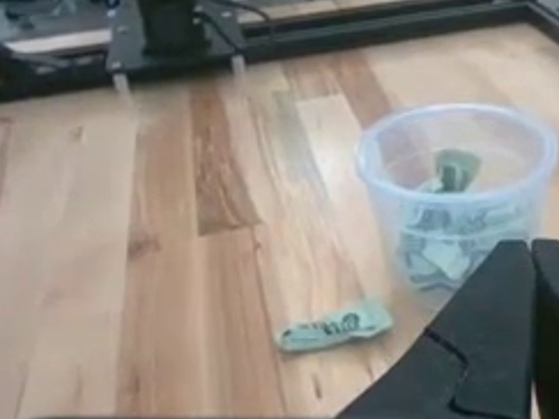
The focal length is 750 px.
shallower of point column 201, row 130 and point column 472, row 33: point column 201, row 130
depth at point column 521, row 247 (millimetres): 99
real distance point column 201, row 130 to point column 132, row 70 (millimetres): 124
